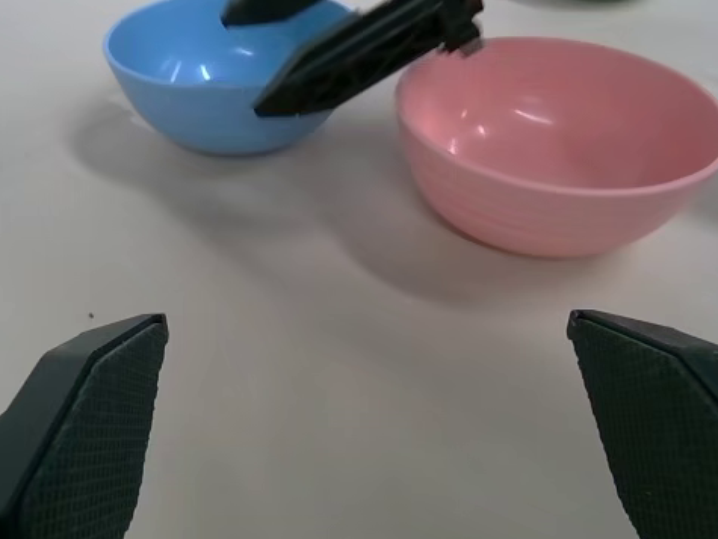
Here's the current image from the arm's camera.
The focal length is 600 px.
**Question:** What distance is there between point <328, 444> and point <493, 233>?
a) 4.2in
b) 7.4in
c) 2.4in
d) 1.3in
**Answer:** a

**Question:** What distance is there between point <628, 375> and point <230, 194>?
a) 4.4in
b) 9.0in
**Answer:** b

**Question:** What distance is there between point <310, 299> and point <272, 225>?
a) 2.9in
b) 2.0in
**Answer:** b

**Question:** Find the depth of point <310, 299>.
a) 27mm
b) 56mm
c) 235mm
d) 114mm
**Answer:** c

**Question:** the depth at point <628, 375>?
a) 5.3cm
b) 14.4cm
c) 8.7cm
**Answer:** c

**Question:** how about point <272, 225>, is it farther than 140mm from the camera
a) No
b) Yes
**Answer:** b

